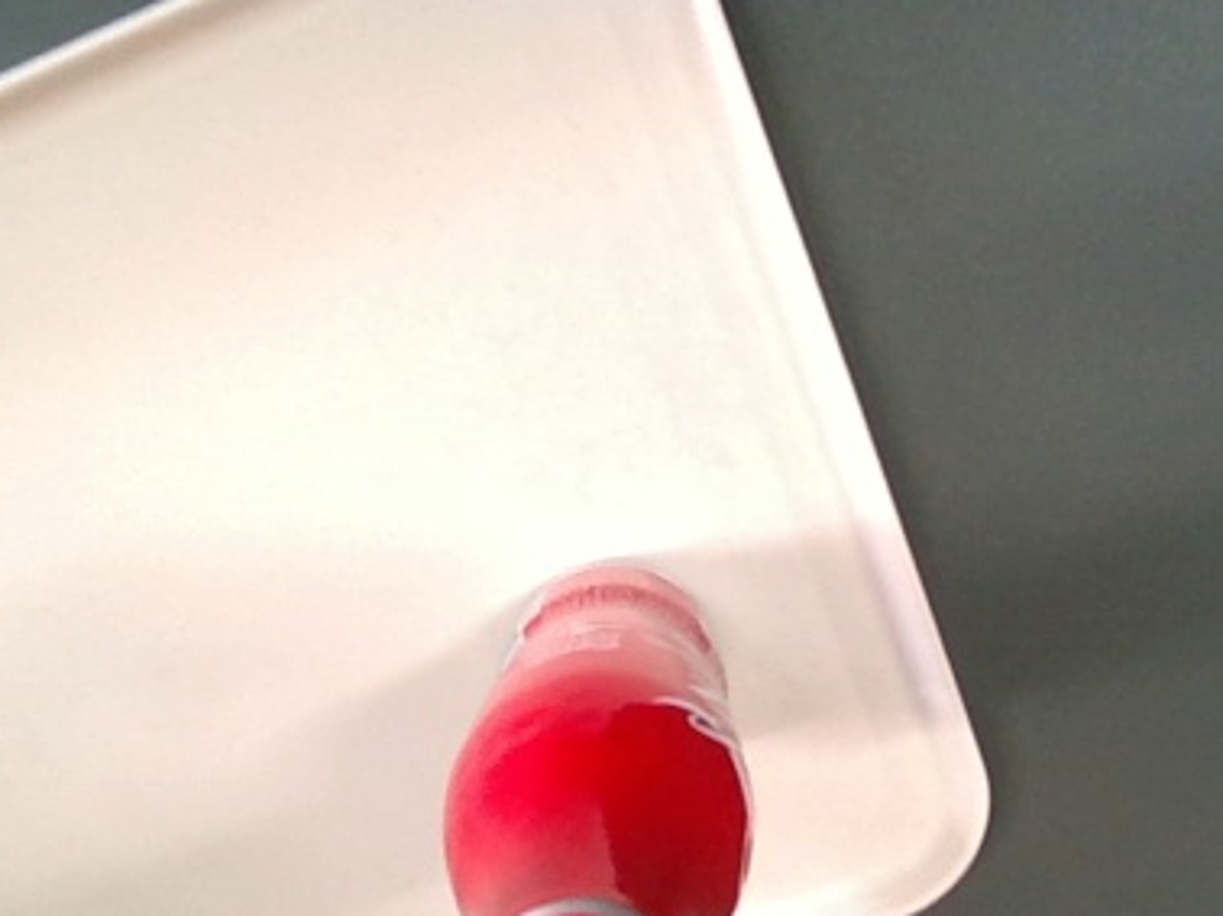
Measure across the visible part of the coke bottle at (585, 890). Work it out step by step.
Real size ≈ 4.1 cm
Edge pixels: (457, 898), (741, 881)
Apparent size = sqrt((741 - 457)^2 + (898 - 881)^2) = 285 px
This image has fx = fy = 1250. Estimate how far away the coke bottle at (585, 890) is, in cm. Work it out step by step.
Distance from the camera = focal length * real size / apparent size = 1250 * 4.1 / 285 = 18.0 cm
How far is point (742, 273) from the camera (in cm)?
28.4
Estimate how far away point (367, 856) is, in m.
0.323
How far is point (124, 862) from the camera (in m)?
0.324
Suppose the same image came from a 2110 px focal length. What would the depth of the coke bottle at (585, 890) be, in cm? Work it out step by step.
Distance from the camera = focal length * real size / apparent size = 2110 * 4.1 / 285 = 30.4 cm
